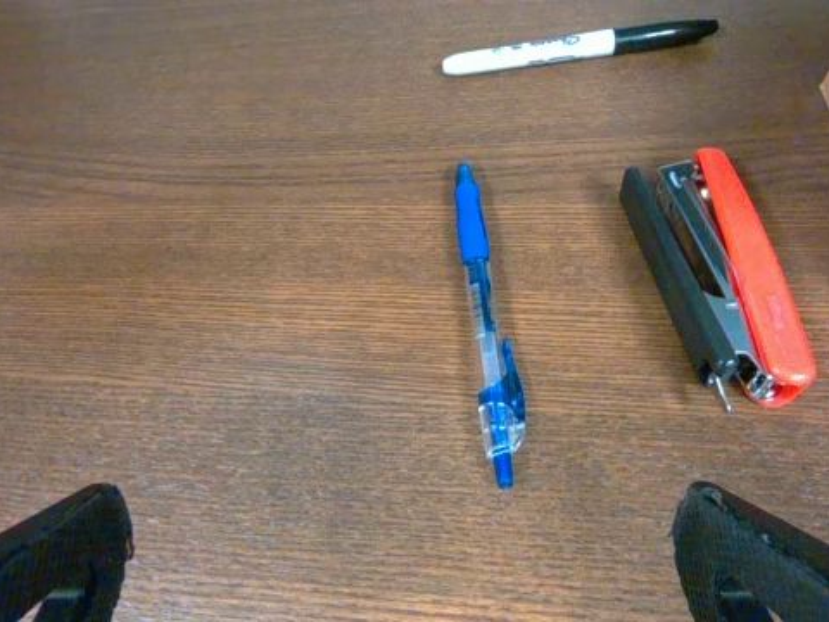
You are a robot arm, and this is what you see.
Which side edge, left or right, would the stapler leave the frame through if it took the shortest horizontal path out?
=> right
After a horizontal flip of this photo, the stapler would be on which side of the gripper: left or right?
=> left
